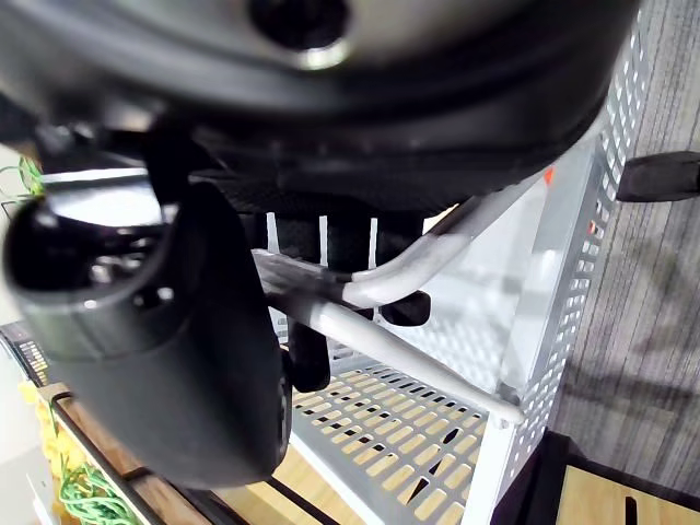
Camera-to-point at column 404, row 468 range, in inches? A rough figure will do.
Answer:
9 inches
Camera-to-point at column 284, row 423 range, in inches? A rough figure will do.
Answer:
3 inches
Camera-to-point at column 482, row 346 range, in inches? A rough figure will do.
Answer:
13 inches
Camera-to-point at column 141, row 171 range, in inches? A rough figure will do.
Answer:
2 inches
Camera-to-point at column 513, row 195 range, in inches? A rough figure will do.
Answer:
3 inches
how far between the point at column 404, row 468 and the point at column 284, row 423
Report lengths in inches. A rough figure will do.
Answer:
7 inches
